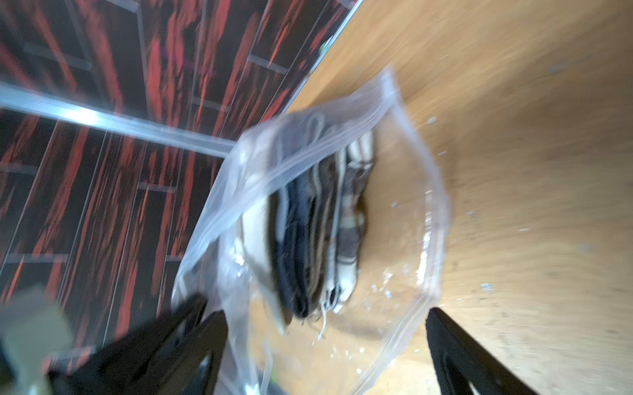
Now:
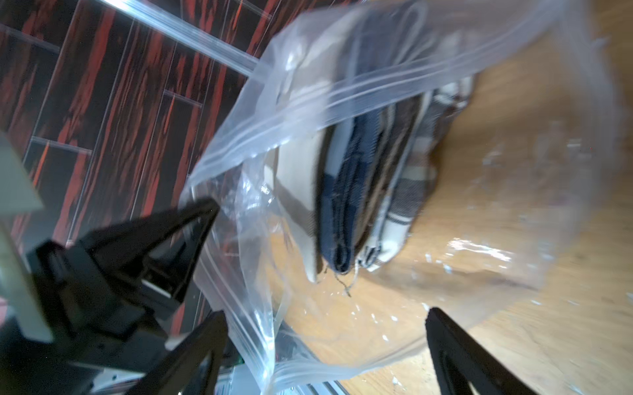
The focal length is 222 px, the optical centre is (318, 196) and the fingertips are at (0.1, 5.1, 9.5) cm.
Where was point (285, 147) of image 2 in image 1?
[246, 221]
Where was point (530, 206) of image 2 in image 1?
[423, 233]
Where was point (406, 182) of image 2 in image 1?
[343, 230]
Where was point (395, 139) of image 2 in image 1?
[325, 201]
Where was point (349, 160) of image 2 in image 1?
[290, 226]
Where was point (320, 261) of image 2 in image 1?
[287, 314]
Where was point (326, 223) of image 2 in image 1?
[283, 279]
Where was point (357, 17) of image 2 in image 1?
[277, 129]
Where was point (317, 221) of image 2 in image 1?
[276, 279]
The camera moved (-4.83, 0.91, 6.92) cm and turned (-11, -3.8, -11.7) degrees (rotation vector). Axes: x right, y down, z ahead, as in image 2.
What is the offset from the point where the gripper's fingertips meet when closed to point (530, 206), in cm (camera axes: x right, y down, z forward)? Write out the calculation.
In image 1: (423, 233)
Lens distortion: small
Corrected for the turn = (423, 233) rotated by (11, 3.8, 11.7) degrees = (433, 213)
Parallax in x = 433 − 530 = -97 px
Pixels from centre = 433 − 318 = 115 px
Depth = (focal length × move right − pixels from centre × move ahead) / parallax = (222 × (-4.83) − 115 × 6.92) / (-97) = (-1072.26 − 795.8) / (-97) = -1868.06 / (-97) = 19.3 cm
Right of the camera = (x − centre x) × depth / focal length = (530 − 318) × 19.3 / 222 = 18.4 cm
Down from the camera = (y − centre y) × depth / focal length = (206 − 196) × 19.3 / 222 = 0.9 cm
Offset = (right, down, depth) − fingertips = (18.4, 0.9, 19.3) − (0.1, 5.1, 9.5) = (18.3, -4.2, 9.8) cm
Between the fingers? no
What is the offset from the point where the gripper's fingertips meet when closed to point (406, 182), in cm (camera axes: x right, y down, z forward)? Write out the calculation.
In image 1: (343, 230)
Lens distortion: small
Corrected for the turn = (343, 230) rotated by (11, 3.8, 11.7) degrees = (354, 193)
Parallax in x = 354 − 406 = -52 px
Pixels from centre = 354 − 318 = 36 px
Depth = (focal length × move right − pixels from centre × move ahead) / parallax = (222 × (-4.83) − 36 × 6.92) / (-52) = (-1072.26 − 249.12) / (-52) = -1321.38 / (-52) = 25.4 cm
Right of the camera ≈ 10.1 cm
Down from the camera ≈ -1.4 cm
Offset = (right, down, depth) − fingertips = (10.1, -1.4, 25.4) − (0.1, 5.1, 9.5) = (10.0, -6.5, 15.9) cm
Between the fingers? no
